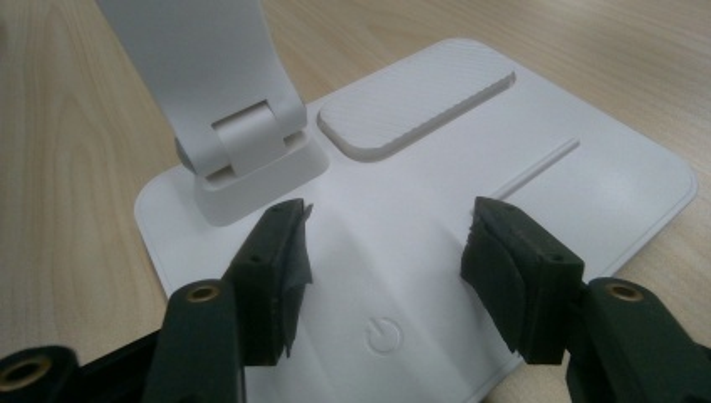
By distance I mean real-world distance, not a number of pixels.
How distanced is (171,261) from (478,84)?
13.3 centimetres

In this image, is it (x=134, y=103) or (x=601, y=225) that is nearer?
(x=601, y=225)

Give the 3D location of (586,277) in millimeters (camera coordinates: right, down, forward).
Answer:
(63, 20, 98)

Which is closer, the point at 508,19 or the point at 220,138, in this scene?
the point at 220,138

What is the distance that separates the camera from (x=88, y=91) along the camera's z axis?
20.6 cm

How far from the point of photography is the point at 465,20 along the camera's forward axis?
0.742 ft

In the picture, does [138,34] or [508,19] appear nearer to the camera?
[138,34]

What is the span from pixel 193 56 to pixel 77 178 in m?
0.109

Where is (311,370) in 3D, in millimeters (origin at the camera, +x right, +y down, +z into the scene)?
(-11, 42, 92)

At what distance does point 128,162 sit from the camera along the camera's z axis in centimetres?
16.8

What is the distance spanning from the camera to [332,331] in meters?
0.098

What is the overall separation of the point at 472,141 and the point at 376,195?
0.044 m

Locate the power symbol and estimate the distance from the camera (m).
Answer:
(384, 336), 0.096 m

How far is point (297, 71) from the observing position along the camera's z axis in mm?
201

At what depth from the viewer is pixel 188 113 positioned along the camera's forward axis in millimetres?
101

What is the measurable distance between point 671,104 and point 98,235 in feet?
0.842

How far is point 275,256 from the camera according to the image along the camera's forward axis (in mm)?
70

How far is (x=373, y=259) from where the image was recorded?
11.0 cm
